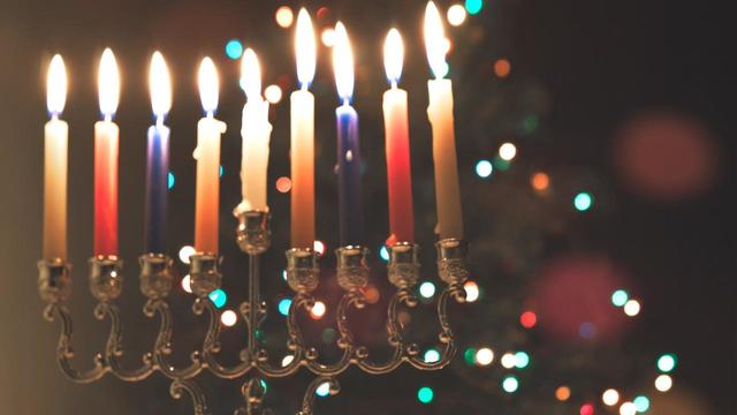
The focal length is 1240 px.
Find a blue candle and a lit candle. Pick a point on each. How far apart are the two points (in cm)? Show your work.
Blue candle: at (347, 144), depth: about 52.9 cm
Lit candle: at (304, 136), depth: about 52.9 cm
Difference across the image: about 1.9 cm
Depth difference = 52.9 - 52.9 = 0.0 cm
Distance = sqrt(difference across the image^2 + depth difference^2) = sqrt(1.9^2 + 0.0^2) = 1.9 cm
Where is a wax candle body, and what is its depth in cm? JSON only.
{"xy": [445, 159], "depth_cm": 52.5}
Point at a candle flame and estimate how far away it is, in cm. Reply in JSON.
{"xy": [305, 48], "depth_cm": 54.0}
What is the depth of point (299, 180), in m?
0.524
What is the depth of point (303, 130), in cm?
52.9
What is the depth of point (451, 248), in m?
0.524
